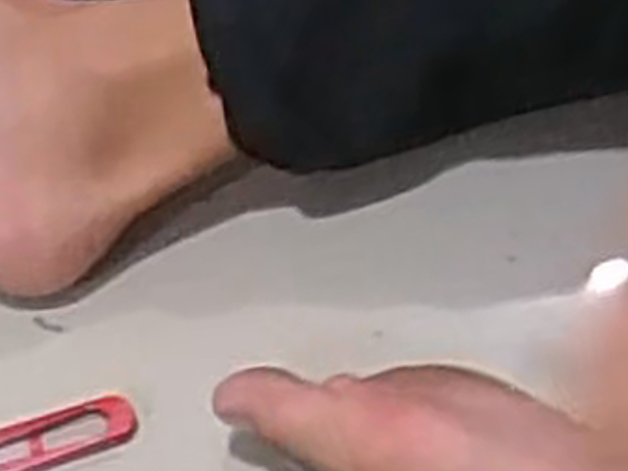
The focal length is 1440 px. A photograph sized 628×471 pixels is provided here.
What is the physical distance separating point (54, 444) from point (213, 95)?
0.511ft

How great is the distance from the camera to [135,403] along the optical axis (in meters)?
0.581

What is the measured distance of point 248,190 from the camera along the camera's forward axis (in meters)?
0.631

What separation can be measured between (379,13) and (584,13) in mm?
92

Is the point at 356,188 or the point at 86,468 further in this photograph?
the point at 356,188

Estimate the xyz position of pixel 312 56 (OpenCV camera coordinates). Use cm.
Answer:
(-0.1, -7.3, 58.9)

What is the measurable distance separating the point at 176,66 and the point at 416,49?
0.101m

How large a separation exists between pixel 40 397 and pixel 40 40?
5.79 inches

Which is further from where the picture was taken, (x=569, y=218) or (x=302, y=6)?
(x=569, y=218)

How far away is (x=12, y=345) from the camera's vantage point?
593mm

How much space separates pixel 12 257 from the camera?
61.0 centimetres

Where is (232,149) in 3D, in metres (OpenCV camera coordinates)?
(-0.035, -0.037, 0.614)

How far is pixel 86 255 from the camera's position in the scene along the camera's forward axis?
61.3cm

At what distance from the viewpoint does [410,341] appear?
60.5 cm

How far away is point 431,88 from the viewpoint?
621 mm

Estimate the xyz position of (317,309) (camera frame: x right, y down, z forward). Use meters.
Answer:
(0.001, 0.032, 0.618)

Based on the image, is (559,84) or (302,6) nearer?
(302,6)

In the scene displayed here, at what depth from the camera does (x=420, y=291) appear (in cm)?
62.6

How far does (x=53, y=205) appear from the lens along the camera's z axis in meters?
0.606

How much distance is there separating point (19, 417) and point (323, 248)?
0.153 m

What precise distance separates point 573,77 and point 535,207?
0.061 m
